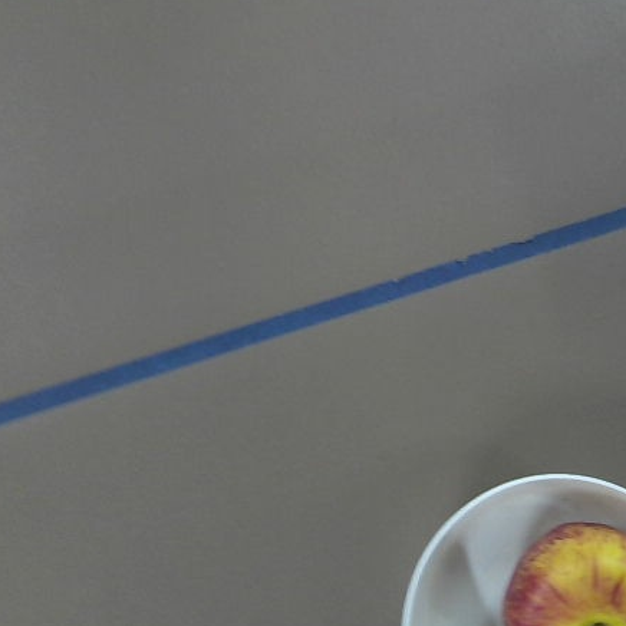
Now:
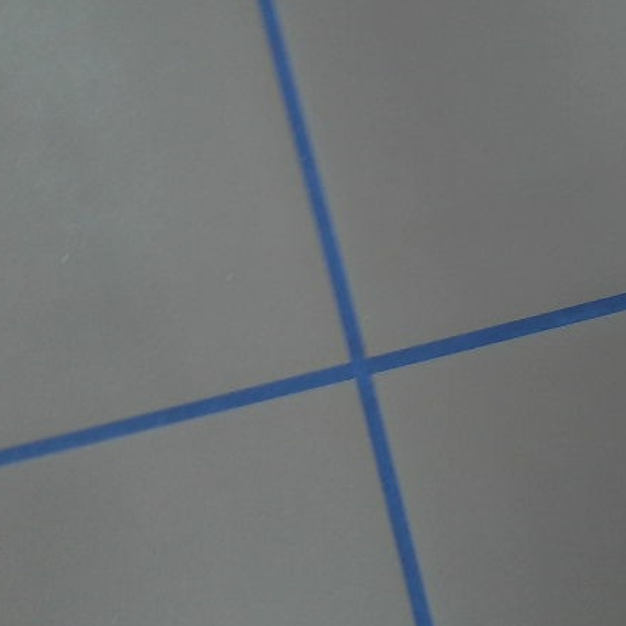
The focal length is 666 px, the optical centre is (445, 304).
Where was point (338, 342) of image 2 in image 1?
out of view
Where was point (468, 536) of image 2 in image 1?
out of view
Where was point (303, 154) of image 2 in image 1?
out of view
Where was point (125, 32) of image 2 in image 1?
out of view
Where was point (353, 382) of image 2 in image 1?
out of view
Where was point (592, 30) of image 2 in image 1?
[100, 70]
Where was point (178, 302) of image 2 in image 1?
out of view
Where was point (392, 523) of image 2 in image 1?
out of view
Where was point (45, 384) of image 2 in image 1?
out of view
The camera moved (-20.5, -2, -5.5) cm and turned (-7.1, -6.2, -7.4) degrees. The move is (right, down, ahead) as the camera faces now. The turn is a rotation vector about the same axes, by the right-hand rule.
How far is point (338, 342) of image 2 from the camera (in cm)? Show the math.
In image 1: out of view, so can't triangulate
Depth by eye ≈ 38.9 cm
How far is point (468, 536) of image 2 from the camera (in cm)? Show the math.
In image 1: out of view, so can't triangulate
Depth by eye ≈ 37.8 cm
